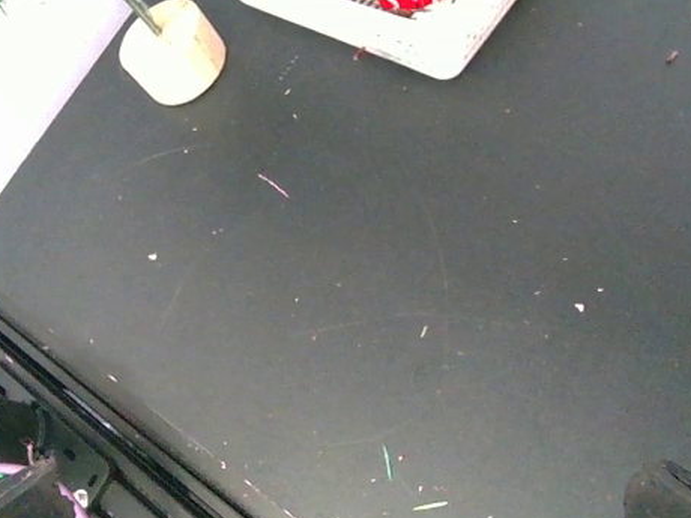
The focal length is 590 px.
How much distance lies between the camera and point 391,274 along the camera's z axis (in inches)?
17.92

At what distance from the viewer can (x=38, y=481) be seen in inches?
3.26

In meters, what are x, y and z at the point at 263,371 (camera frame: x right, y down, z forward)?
(-0.064, 0.088, 0.456)

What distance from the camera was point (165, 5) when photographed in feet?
1.93

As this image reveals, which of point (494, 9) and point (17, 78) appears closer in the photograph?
point (494, 9)

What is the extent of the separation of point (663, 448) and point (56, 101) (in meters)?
0.73

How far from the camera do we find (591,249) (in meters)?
0.41

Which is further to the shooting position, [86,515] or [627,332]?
[86,515]

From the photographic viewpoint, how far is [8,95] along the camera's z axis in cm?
67.9

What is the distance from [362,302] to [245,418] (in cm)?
12.7

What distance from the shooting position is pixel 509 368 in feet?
1.30

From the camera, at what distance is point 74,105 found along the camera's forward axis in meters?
0.67

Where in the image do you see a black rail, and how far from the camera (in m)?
(161,505), 0.439 m

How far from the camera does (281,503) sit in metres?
0.41

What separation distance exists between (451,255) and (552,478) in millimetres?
170

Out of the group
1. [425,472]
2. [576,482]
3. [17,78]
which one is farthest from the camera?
[17,78]

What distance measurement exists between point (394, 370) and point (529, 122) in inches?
8.76

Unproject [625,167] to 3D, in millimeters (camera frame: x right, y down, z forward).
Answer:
(202, -66, 429)

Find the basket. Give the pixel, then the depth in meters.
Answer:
[460, 44], 0.459 meters
